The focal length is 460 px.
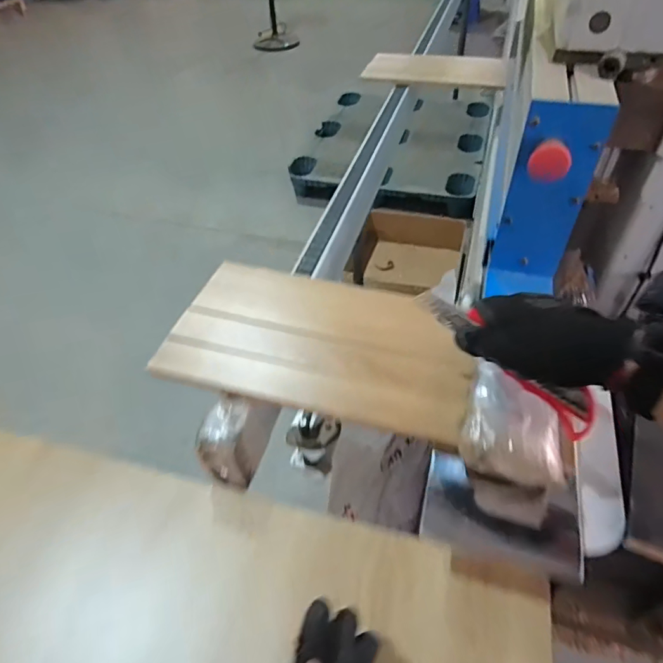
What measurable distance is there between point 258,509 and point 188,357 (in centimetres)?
19.2

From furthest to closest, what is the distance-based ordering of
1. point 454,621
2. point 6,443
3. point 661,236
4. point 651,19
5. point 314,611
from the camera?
point 661,236 > point 6,443 > point 651,19 > point 454,621 > point 314,611

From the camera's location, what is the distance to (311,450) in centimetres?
87.1

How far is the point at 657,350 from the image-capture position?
0.996 feet

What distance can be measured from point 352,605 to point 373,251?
1676 millimetres

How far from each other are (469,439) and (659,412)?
162mm

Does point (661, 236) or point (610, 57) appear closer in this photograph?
point (610, 57)

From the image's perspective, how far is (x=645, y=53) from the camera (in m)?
0.492

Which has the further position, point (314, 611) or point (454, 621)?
point (454, 621)

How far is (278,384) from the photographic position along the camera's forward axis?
52.8cm

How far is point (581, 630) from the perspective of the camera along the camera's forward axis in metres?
0.606

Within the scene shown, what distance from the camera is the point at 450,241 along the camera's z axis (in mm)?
2010

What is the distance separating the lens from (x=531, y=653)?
1.333 ft

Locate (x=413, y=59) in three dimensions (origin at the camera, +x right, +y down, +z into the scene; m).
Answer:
(0.205, -0.678, 1.159)

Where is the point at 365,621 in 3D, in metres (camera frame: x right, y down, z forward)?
(0.032, 0.272, 0.435)

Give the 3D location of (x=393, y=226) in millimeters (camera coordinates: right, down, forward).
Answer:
(269, -452, 2000)

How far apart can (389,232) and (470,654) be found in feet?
5.765

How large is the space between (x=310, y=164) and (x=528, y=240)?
1.920 metres

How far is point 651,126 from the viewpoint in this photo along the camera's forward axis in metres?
0.536

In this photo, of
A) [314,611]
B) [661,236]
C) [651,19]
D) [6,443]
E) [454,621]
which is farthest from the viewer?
[661,236]

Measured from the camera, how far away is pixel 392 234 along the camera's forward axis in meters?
2.011

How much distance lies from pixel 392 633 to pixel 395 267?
5.340ft

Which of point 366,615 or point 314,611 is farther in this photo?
point 366,615
